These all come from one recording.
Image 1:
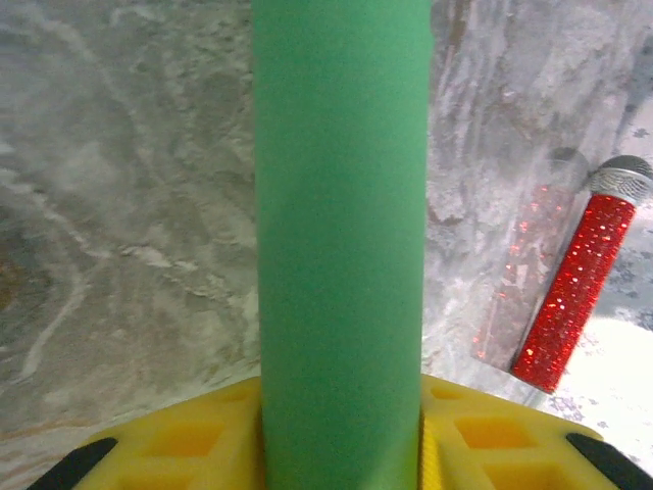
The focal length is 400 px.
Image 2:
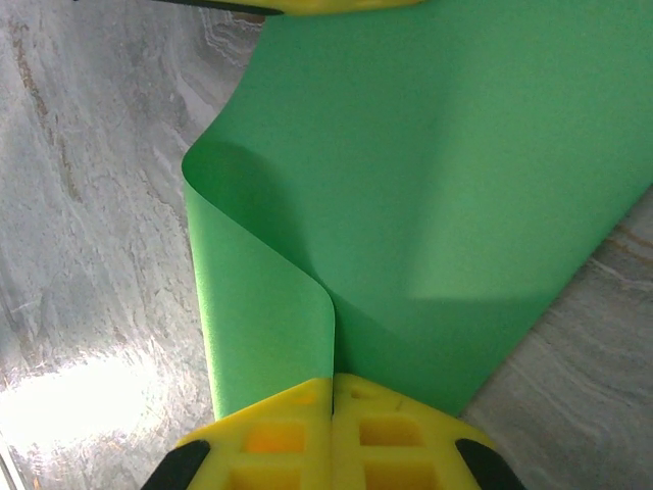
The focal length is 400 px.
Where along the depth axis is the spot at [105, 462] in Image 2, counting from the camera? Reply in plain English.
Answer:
Judging by eye, the spot at [105, 462] in Image 2 is 16.7 cm from the camera.
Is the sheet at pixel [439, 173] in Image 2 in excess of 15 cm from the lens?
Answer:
no
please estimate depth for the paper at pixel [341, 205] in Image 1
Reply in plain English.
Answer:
The photo places the paper at pixel [341, 205] in Image 1 at a depth of 5.4 cm.
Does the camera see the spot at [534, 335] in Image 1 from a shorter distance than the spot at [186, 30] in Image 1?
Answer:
no
